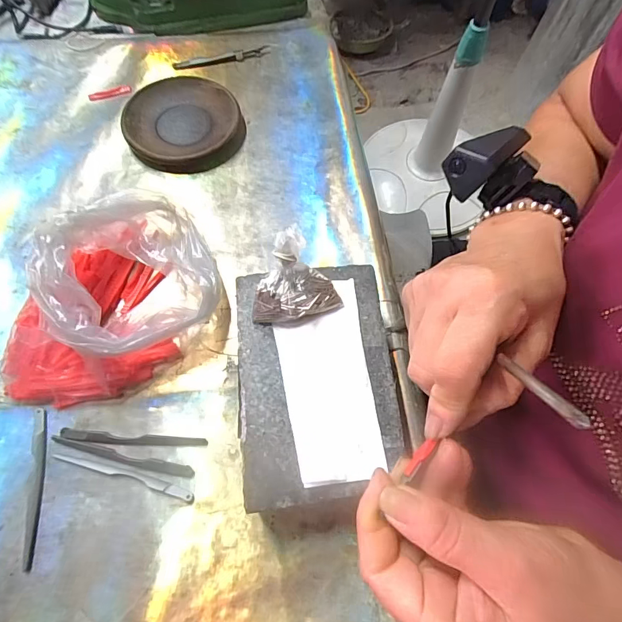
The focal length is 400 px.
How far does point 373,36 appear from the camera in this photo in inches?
49.44

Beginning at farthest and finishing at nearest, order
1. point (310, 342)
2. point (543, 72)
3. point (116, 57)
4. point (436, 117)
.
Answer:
point (543, 72) > point (436, 117) > point (116, 57) > point (310, 342)

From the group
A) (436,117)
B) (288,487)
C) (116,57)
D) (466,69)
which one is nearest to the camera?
(288,487)

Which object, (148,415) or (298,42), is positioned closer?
(148,415)

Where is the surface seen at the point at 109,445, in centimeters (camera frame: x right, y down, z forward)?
(-14.5, 9.7, 28.8)

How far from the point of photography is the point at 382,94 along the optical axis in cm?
124.6

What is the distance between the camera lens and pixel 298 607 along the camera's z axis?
0.835 ft

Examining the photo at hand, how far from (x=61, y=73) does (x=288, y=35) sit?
0.857 ft

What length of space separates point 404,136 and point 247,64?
72.7 centimetres

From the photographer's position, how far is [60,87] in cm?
43.3

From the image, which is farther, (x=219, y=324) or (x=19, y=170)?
(x=19, y=170)

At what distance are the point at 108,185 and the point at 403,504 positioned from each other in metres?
0.377

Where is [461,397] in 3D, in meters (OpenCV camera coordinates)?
(0.069, 0.040, 0.182)

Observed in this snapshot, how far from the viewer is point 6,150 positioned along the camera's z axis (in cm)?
39.7

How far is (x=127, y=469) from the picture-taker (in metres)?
0.283

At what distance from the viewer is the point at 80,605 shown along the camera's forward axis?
9.89 inches

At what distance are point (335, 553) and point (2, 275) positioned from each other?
0.351 meters

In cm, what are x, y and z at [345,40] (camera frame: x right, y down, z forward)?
(10.7, -84.4, 124.6)

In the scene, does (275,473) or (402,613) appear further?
(275,473)

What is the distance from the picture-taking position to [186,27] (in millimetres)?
485

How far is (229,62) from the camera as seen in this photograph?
0.452 metres

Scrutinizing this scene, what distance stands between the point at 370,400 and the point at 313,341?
2.05 inches

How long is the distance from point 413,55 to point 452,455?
58.30 inches
